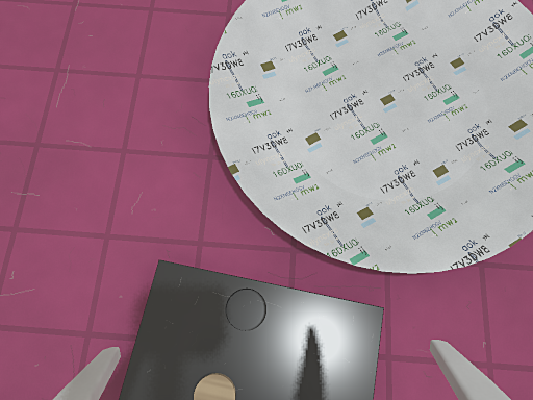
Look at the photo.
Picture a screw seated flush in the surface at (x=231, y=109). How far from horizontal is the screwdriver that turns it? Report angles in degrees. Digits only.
67

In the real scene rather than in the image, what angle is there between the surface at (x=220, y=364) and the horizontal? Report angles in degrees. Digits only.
0

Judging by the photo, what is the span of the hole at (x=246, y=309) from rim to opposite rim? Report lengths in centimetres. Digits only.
2.4

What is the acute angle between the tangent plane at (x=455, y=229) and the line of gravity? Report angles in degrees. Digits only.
68

